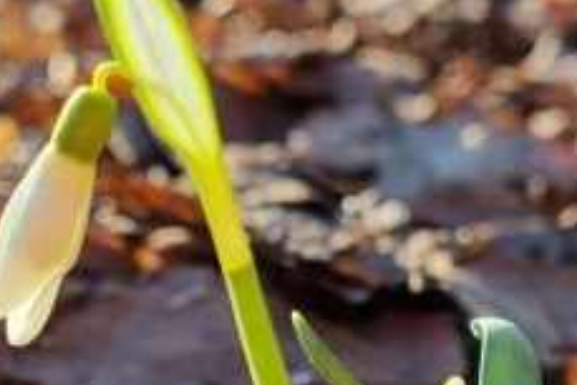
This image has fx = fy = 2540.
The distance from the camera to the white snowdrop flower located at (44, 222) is 23.5 centimetres.
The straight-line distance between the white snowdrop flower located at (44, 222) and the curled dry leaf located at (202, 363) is 14.1 centimetres.
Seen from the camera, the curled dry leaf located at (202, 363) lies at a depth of 37.6 centimetres.
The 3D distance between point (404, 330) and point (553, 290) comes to 4.4 centimetres.
